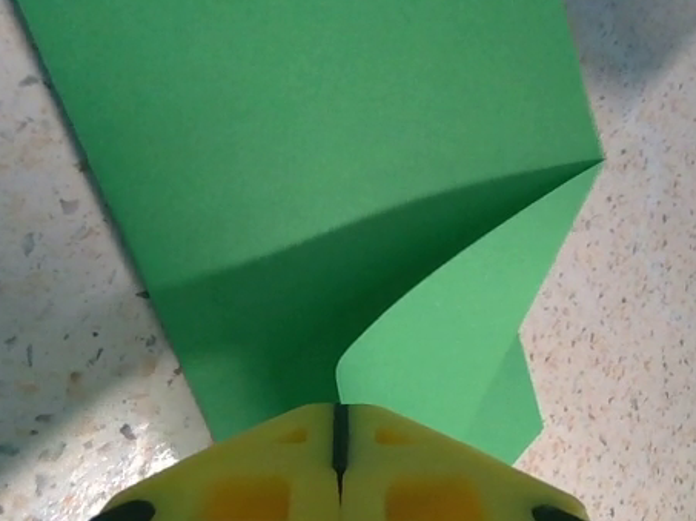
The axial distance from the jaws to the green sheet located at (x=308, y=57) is 49 millimetres.
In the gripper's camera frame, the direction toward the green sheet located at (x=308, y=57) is up.
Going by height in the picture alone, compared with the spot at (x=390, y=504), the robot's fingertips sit higher.
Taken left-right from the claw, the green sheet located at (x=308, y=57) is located 7 millimetres left.
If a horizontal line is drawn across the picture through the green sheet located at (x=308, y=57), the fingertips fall below it.
